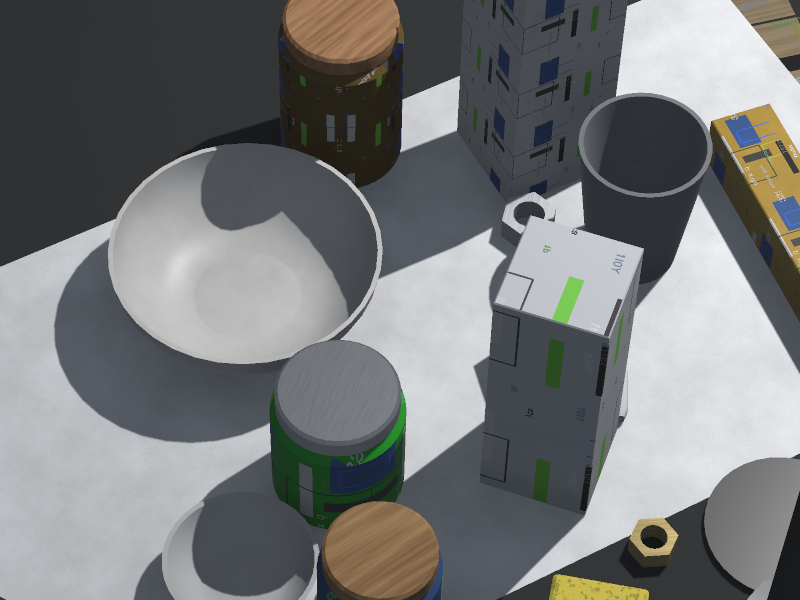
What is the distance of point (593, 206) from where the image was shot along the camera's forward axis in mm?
1710

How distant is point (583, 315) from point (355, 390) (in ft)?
0.51

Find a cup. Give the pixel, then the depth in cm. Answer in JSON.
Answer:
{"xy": [643, 162], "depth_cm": 175.9}

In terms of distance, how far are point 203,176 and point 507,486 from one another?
28.9 cm

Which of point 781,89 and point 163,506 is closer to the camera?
point 163,506

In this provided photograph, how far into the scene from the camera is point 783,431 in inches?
67.02

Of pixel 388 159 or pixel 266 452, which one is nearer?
pixel 266 452

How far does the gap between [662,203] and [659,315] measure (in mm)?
101

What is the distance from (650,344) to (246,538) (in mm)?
291

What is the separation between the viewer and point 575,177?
5.938 ft

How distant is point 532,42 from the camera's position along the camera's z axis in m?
1.67

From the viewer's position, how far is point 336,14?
5.645 feet

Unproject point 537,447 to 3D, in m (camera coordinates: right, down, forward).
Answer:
(0.081, 0.087, 1.622)

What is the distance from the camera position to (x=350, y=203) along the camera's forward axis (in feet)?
5.74

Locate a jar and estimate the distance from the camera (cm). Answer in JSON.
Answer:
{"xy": [337, 430], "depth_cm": 158.2}

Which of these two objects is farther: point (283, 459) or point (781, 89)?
point (781, 89)

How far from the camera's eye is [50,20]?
6.192 feet

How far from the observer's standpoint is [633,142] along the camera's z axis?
174.6 centimetres

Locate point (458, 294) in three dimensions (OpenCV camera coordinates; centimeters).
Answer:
(3.7, -0.4, 175.9)
